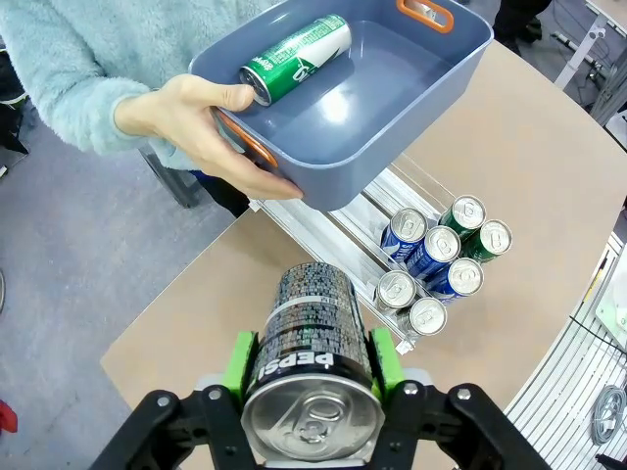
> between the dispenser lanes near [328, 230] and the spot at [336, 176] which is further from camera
dispenser lanes near [328, 230]
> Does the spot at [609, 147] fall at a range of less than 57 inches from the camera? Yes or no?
yes
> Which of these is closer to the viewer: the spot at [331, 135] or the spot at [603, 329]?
spot at [331, 135]
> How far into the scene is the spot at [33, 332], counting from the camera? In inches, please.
57.6
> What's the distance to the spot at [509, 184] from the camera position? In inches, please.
24.7
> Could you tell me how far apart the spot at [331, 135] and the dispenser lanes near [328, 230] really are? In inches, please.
10.1
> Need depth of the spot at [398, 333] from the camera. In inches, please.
21.9
